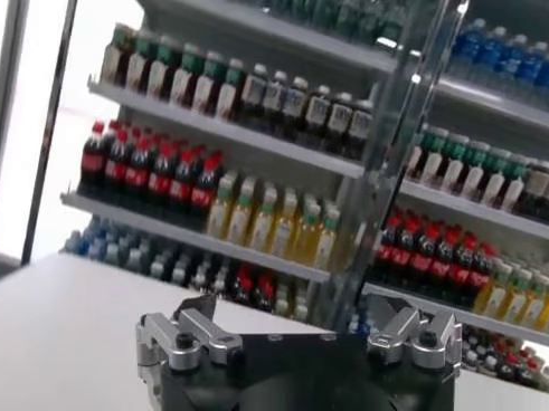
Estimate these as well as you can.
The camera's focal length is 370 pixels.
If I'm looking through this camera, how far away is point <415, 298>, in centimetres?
Approximately 121.0 centimetres
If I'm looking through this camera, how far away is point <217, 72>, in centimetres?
Approximately 115.0 centimetres
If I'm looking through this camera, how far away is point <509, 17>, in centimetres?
Approximately 134.6 centimetres
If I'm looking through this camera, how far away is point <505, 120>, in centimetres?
Approximately 131.2 centimetres
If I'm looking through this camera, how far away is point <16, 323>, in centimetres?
Approximately 43.8 centimetres
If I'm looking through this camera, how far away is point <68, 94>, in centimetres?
Approximately 163.1 centimetres
